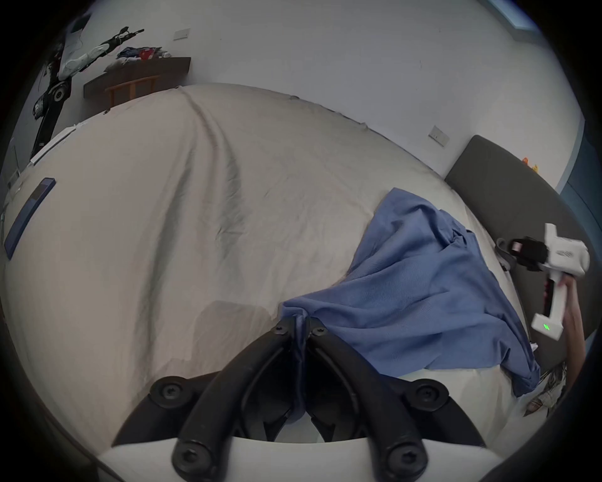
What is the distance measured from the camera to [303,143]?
1.080 feet

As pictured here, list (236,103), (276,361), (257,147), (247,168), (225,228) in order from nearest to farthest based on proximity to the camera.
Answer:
(276,361), (225,228), (247,168), (257,147), (236,103)

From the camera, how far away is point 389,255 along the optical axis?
17.6 centimetres

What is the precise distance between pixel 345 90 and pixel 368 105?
18.5 centimetres

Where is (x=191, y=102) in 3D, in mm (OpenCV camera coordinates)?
(-345, -436, 374)

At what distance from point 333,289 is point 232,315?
7.9cm

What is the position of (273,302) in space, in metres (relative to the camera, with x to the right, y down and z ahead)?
(-0.019, 0.042, 0.118)

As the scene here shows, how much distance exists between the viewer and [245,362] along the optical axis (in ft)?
0.192

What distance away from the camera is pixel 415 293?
15.3 centimetres

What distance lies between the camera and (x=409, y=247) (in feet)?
0.649

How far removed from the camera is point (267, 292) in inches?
4.76

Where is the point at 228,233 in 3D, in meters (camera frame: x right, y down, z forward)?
(-0.060, -0.007, 0.140)

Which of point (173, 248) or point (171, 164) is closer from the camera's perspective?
point (173, 248)

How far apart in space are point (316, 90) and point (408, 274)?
1294mm

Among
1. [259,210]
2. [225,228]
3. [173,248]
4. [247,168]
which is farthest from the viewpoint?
[247,168]

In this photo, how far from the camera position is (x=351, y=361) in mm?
59

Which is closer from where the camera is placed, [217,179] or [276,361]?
[276,361]

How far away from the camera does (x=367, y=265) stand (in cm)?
16.4

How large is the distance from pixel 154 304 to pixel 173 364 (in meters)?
0.041

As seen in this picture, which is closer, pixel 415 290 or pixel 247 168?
pixel 415 290

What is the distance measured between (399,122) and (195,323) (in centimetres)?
145.5

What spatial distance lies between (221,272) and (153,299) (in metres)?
0.053

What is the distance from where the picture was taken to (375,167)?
0.397 meters
